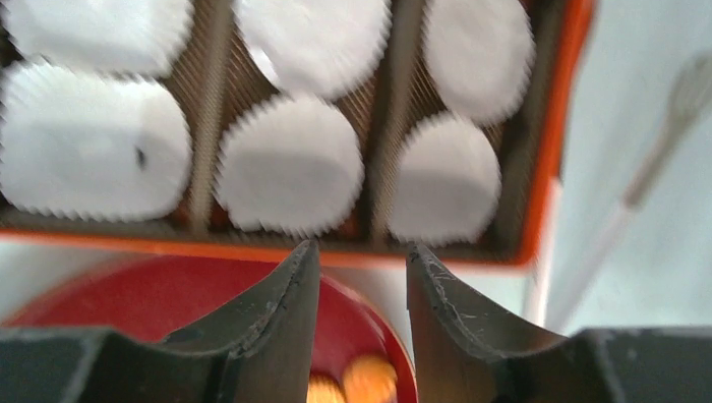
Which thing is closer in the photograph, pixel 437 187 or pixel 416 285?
pixel 416 285

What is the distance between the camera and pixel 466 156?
0.284 m

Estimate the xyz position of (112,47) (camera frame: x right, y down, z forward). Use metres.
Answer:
(-0.123, -0.078, 0.221)

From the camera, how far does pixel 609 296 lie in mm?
377

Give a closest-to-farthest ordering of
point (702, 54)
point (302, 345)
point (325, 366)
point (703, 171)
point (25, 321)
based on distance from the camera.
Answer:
point (302, 345), point (25, 321), point (325, 366), point (702, 54), point (703, 171)

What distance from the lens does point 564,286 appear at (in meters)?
0.361

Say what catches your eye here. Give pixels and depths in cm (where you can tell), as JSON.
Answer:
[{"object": "box", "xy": [85, 237]}, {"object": "liners", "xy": [289, 163], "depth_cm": 25.2}]

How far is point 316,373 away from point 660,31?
376 mm

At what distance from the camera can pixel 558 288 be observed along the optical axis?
36.0 cm

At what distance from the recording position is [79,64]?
0.221 m

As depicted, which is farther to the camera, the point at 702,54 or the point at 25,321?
the point at 702,54

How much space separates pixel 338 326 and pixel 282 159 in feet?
0.424

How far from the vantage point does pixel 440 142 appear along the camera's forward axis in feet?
0.916

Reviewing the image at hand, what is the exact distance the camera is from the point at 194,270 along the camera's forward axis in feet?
0.884

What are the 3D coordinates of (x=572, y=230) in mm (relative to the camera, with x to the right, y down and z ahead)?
(177, 24, 352)

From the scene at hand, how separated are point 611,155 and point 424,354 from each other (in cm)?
32.5

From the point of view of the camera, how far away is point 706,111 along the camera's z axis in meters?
0.368

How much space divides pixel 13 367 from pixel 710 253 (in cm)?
51.9
